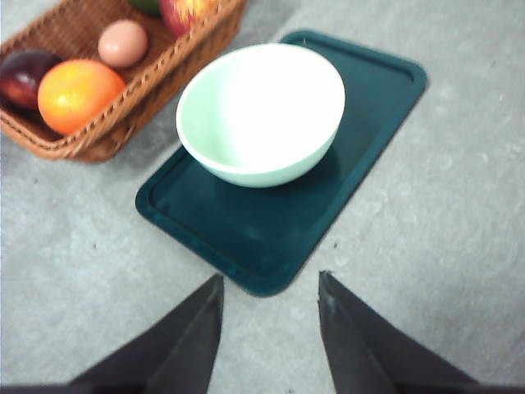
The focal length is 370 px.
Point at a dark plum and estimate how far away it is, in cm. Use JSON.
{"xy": [25, 74], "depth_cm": 35.2}
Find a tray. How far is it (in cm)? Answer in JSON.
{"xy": [271, 239], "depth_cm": 29.6}
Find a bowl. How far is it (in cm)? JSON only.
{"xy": [260, 110], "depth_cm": 34.7}
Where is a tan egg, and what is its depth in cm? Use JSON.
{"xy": [124, 43], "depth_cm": 39.4}
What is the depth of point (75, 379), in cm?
6.9
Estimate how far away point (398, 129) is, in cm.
33.7
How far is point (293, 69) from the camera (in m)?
0.328
